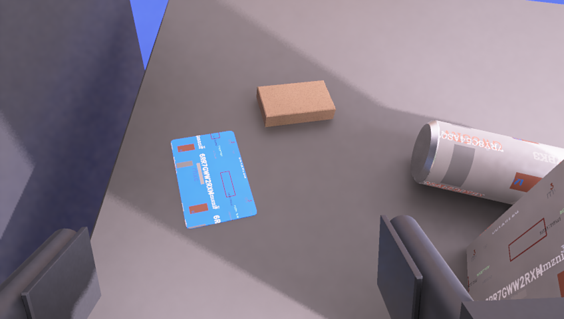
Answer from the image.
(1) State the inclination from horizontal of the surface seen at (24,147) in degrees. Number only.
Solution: 90
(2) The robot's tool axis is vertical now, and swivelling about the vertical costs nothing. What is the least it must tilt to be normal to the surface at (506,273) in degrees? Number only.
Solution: 90
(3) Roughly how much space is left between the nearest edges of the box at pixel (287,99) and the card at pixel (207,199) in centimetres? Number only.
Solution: 2.9
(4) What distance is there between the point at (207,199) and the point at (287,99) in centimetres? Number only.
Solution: 11.9
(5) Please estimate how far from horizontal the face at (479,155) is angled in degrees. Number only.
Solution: 29
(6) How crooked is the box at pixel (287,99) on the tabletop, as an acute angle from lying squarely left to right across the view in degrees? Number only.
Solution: 14
